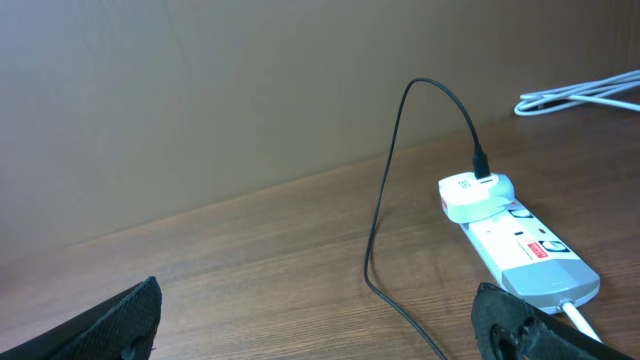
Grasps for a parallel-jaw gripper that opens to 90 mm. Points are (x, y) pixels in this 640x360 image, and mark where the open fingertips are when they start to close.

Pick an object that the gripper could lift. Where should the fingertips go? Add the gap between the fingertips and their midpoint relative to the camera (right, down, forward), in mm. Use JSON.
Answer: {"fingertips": [[443, 221], [528, 201]], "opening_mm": 89, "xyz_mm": [181, 35, 348]}

